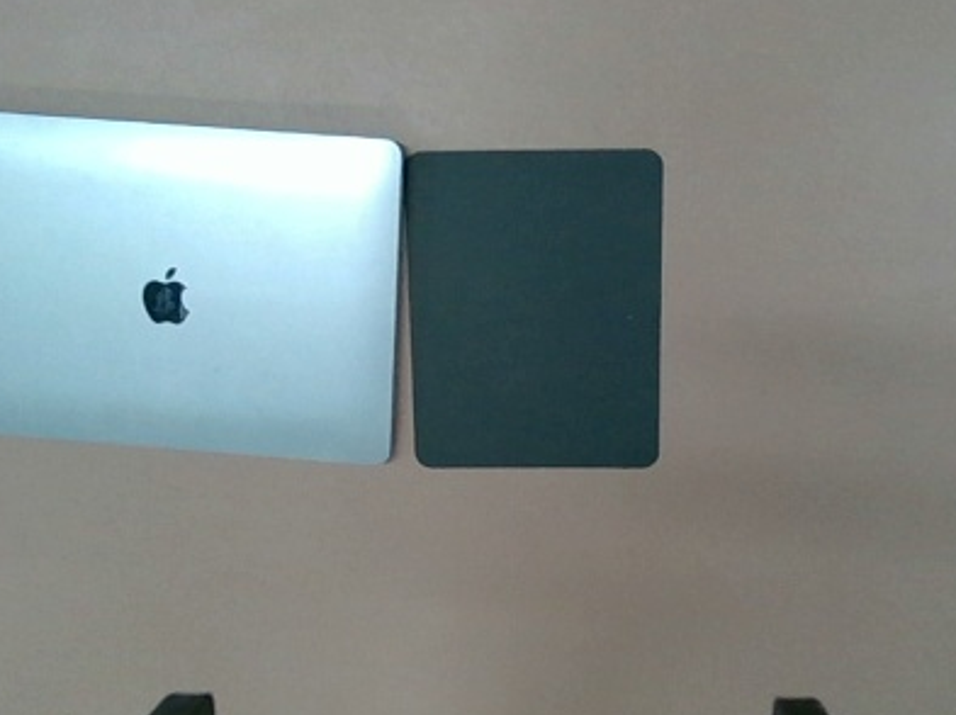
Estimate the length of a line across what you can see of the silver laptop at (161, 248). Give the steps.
Actual span ≈ 21.0 cm
Edges: (148, 443), (170, 125)
Span in the image = sqrt((170 - 148)^2 + (443 - 125)^2) = 319 px
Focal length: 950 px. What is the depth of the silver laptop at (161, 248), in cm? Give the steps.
Depth = focal length * actual span / span in the image = 950 * 21.0 / 319 = 62.5 cm
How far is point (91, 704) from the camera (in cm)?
68.2
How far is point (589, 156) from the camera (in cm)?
59.8
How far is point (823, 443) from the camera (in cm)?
63.3
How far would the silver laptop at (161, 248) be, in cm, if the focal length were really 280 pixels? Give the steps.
Depth = focal length * actual span / span in the image = 280 * 21.0 / 319 = 18.4 cm
